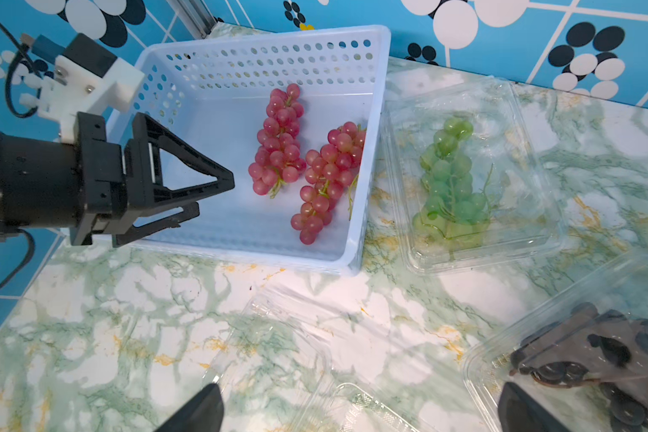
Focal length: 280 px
how far left-right is the lid located at (x=625, y=354) relative to the hand
Right by 198 mm

Compute the distance along the gripper's forward axis from the finger tips to the lid located at (x=625, y=354).
88 mm

